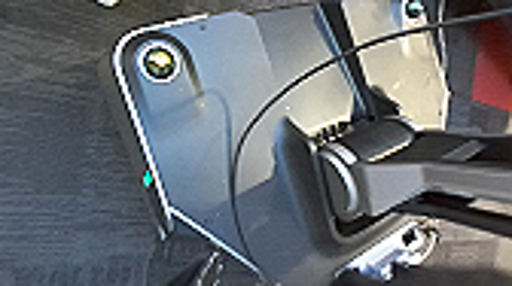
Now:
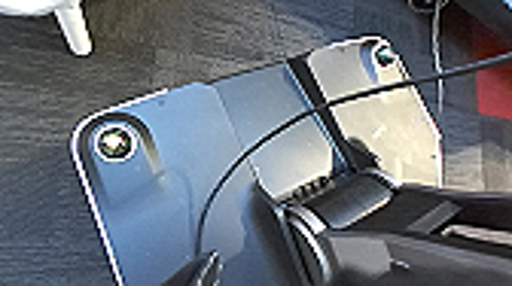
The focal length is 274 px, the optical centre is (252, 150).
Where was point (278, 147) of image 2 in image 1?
[307, 89]
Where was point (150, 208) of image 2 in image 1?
[191, 131]
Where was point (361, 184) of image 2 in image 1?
[384, 127]
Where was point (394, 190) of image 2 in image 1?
[417, 133]
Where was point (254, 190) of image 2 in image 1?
[285, 125]
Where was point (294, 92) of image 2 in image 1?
[322, 35]
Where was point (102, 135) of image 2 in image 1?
[147, 53]
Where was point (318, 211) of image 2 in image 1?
[350, 146]
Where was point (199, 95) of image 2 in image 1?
[239, 24]
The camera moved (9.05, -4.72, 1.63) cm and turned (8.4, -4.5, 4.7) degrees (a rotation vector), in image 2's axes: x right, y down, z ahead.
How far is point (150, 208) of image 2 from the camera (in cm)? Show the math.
In image 1: (191, 131)
Lens distortion: small
Without the rotation = (191, 131) rotated by (-8.4, 4.5, -4.7) degrees = (213, 175)
Parallax in x = 213 - 150 = 63 px
Pixels from centre = 213 - 252 = -39 px
Depth = (focal length * move right - pixels from centre * move ahead) / parallax = (274 * 9.05 - (-39) * 1.63) / 63 = (2479.7 - (-63.57)) / 63 = 2543.27 / 63 = 40.4 cm
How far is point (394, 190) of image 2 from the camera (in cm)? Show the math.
In image 1: (417, 133)
Lens distortion: small
Without the rotation = (417, 133) rotated by (-8.4, 4.5, -4.7) degrees = (447, 158)
Parallax in x = 447 - 394 = 53 px
Pixels from centre = 447 - 252 = 195 px
Depth = (focal length * move right - pixels from centre * move ahead) / parallax = (274 * 9.05 - 195 * 1.63) / 53 = (2479.7 - 317.85) / 53 = 2161.85 / 53 = 40.8 cm
